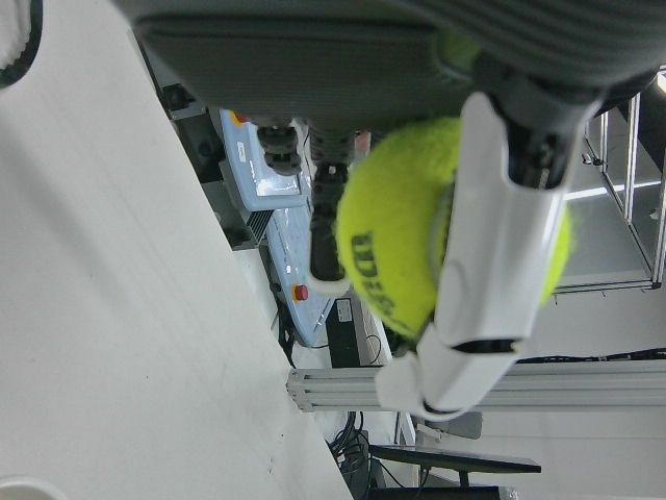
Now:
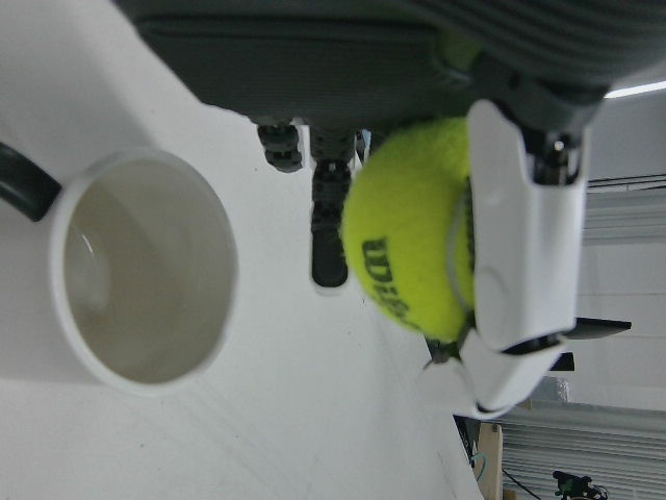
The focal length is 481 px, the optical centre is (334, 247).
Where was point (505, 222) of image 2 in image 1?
moved
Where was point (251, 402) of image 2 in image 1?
out of view
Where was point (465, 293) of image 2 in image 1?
moved
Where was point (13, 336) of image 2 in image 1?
out of view
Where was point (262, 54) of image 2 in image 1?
on the gripper
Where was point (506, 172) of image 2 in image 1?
moved
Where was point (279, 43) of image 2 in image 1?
on the gripper
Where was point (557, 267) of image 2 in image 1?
moved
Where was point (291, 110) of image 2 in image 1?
on the gripper
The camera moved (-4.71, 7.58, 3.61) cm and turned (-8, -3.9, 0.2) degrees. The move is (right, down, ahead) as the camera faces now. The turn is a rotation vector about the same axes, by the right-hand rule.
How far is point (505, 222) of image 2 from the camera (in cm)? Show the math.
Match in image 1: it moved, so can't triangulate
Estimated depth ≈ 8.0 cm
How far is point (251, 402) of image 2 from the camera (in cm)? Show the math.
Match in image 1: out of view, so can't triangulate
Estimated depth ≈ 35.9 cm
